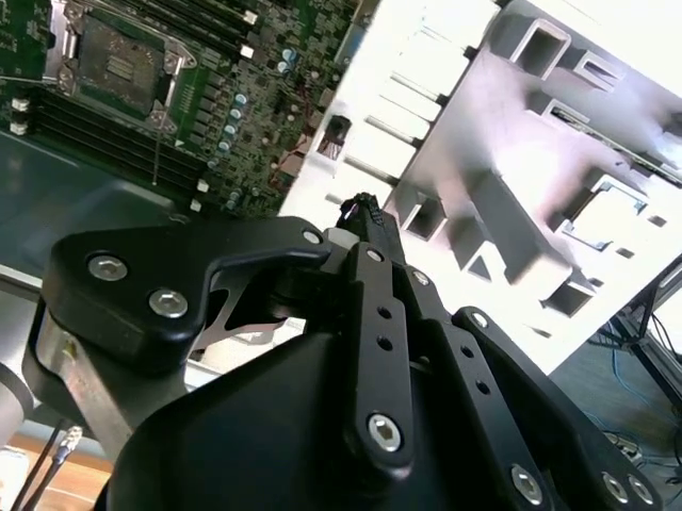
(1) Of point x=232, y=106 and point x=123, y=419, which sits deeper in the scene?
Solution: Point x=232, y=106.
(2) Now determine: point x=62, y=297 or point x=222, y=19, which is farther from the camera?
Solution: Point x=222, y=19.
(3) What's the range from the camera to point x=403, y=367? Give it in centimetres. Roughly is fine.
Solution: 8 cm.
(4) how far away is point x=262, y=426 from the camera in this shot
Give it in centimetres. Roughly is fine.
Solution: 6 cm.
(5) need distance point x=262, y=426 to point x=519, y=343
Give it in centimetres. Roughly is fine.
Solution: 47 cm.
(6) Give me the range from the camera to point x=519, y=343. Give it in centimetres. Roughly is fine.
Solution: 48 cm.
